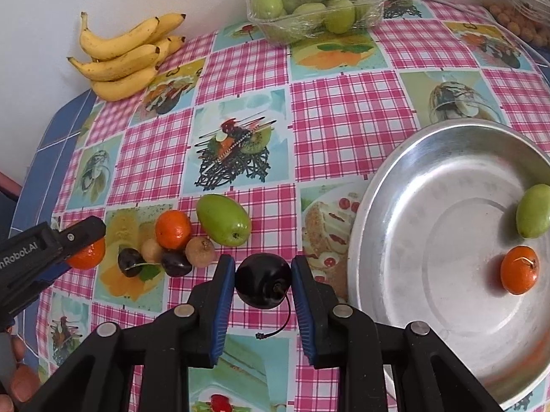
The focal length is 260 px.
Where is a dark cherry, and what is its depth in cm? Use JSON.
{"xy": [263, 279], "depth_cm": 11.4}
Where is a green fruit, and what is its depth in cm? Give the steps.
Location: (223, 219)
Edges: (207, 194), (241, 244)
Size in the image = sqrt((241 - 207)**2 + (244 - 194)**2) = 60 px
Real size ~ 5.1 cm
Depth = focal length * real size / size in the image = 260 * 5.1 / 60 = 22.1 cm
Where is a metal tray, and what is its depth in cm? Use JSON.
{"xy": [434, 228], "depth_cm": 17.1}
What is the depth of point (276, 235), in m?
0.215
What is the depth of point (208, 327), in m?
0.075
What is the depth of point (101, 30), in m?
0.372
